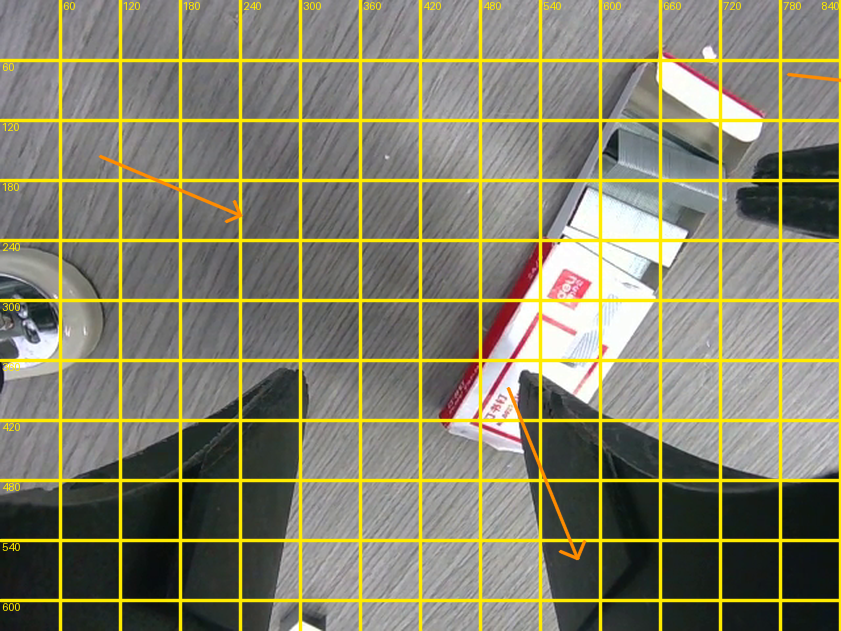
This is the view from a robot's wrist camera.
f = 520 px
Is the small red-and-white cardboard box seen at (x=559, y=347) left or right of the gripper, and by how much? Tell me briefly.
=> Best guess: 0.05m to the right.
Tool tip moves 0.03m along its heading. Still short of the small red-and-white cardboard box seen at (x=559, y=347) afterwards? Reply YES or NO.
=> NO
